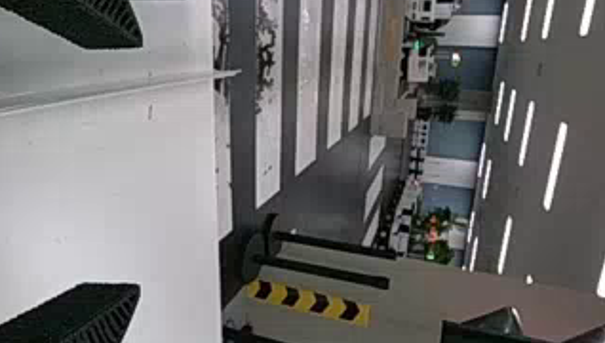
Question: The point at (227, 69) is how far from the camera?
Answer: 2.10 m

Question: The point at (307, 16) is how far from the camera?
Answer: 3.13 m

Question: The point at (273, 269) is how far from the camera?
Answer: 2.81 m

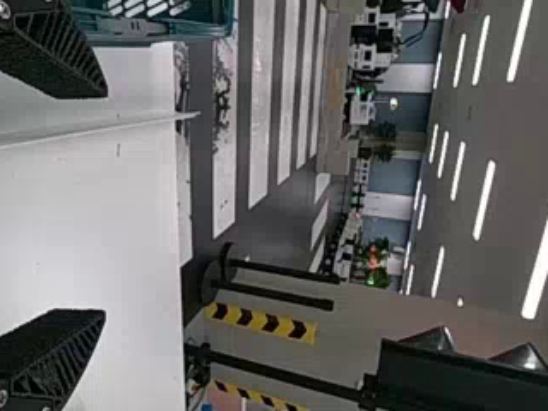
Question: The point at (504, 350) is how far from the camera?
Answer: 2.45 m

Question: The point at (461, 146) is how far from the camera?
Answer: 8.08 m

Question: The point at (178, 17) is how far from the camera?
Answer: 0.36 m

